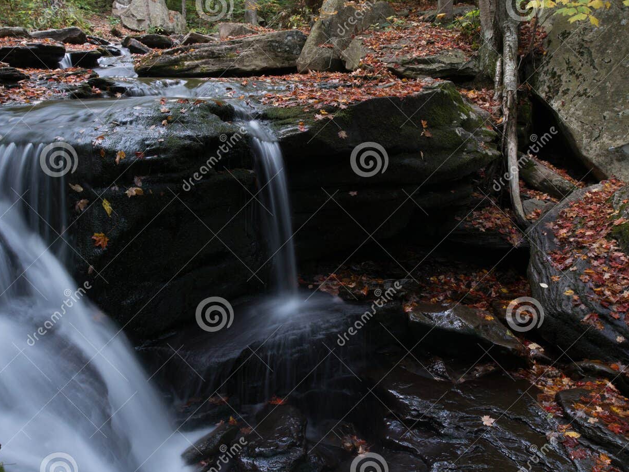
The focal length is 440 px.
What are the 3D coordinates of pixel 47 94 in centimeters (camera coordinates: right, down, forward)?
(-494, -260, 801)

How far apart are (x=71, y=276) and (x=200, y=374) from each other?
6.52 ft

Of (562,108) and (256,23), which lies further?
(256,23)

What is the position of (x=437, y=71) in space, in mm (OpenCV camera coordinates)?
(2766, -3713, 10271)

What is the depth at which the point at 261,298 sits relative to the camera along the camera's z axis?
21.9 feet

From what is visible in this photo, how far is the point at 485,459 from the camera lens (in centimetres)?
463

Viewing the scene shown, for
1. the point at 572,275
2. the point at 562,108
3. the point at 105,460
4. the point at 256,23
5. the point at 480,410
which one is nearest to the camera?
the point at 105,460

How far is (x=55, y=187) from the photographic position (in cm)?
526

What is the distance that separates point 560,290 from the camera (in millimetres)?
6333

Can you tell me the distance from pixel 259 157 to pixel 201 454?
3793mm

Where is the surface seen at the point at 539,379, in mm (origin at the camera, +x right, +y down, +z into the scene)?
(2897, 1860, 5810)

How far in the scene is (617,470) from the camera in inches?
172

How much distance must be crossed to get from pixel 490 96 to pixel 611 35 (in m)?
2.26

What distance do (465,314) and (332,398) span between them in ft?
7.37

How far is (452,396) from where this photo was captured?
5537 mm

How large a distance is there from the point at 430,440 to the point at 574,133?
6.87m

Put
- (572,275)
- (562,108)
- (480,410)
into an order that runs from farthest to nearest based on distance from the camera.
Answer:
(562,108) → (572,275) → (480,410)

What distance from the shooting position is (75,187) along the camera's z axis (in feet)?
16.9

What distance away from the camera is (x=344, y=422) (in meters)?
5.53

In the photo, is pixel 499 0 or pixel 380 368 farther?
pixel 499 0

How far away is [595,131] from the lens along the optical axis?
8622 mm

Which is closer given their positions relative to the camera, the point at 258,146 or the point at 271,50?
the point at 258,146

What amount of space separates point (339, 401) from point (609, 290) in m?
3.78
